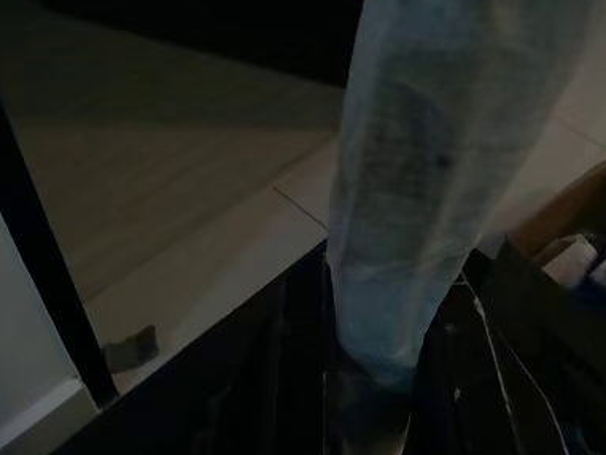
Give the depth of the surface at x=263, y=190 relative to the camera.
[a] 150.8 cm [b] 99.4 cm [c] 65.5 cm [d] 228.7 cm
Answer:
b
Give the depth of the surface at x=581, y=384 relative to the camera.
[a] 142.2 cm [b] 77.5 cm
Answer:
b
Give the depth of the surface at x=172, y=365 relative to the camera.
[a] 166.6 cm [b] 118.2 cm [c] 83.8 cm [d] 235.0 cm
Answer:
c
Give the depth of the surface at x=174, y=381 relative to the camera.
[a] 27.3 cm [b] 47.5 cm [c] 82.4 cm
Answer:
c
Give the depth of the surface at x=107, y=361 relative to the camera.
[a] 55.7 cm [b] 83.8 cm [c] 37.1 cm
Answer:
b
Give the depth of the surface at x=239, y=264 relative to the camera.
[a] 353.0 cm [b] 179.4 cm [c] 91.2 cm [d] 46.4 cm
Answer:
c
